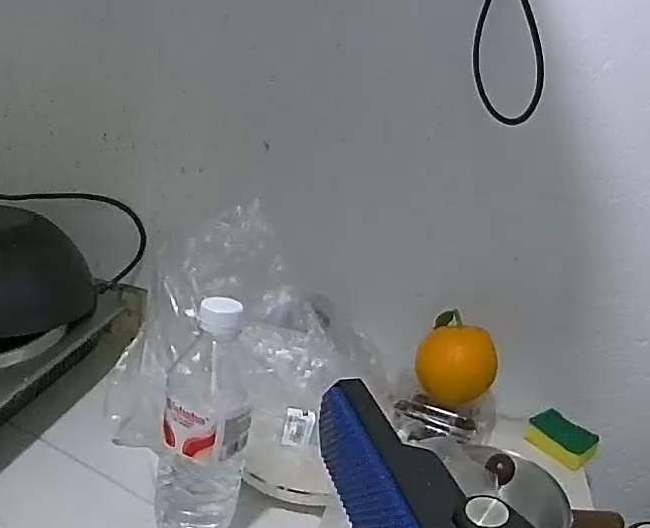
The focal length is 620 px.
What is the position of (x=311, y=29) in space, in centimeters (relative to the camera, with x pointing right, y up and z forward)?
(-0.6, 27.8, 70.3)

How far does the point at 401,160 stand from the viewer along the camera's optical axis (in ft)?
2.39

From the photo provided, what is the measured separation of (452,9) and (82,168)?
54.0cm

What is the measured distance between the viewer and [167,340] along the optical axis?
526 millimetres

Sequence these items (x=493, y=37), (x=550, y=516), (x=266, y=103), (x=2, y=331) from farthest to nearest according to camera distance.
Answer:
(x=266, y=103), (x=493, y=37), (x=2, y=331), (x=550, y=516)

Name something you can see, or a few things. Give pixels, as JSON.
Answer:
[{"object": "water bottle", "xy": [202, 430]}]

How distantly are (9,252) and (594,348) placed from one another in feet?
2.39

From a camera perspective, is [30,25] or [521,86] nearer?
[521,86]

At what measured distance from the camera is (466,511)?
0.295ft

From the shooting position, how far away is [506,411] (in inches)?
30.92

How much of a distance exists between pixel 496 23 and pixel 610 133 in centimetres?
18.7

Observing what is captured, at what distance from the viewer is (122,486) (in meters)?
0.55

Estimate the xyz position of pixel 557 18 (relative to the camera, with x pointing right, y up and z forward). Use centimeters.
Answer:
(29.0, 27.2, 65.0)

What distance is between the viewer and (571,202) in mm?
705

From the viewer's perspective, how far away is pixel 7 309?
599 millimetres

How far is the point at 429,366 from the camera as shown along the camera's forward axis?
26.72 inches

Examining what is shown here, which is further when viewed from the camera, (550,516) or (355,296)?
(355,296)

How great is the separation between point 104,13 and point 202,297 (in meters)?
0.44
